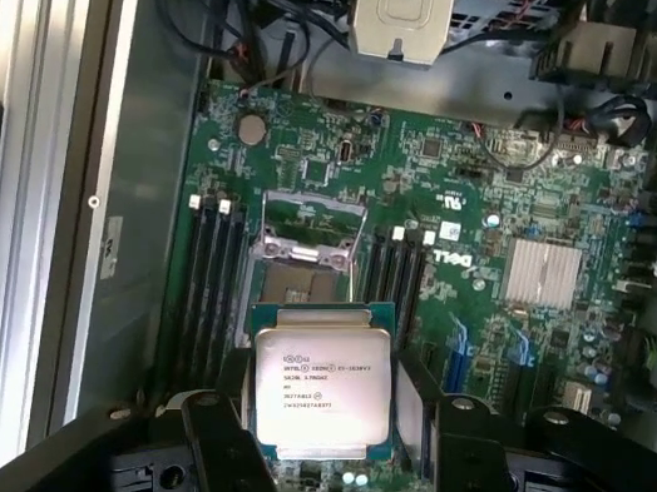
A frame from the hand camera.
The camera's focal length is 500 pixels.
The distance of the green motherboard at (424, 180) from the finned silver heatsink at (541, 269) is about 95 millimeters.
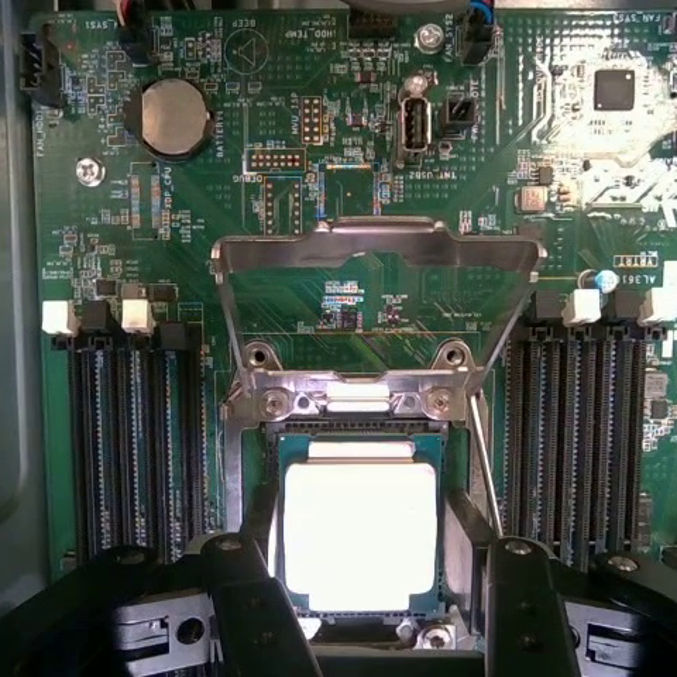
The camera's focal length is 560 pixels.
The distance of the green motherboard at (597, 140) from the chip at (615, 85) is about 16 millimeters.
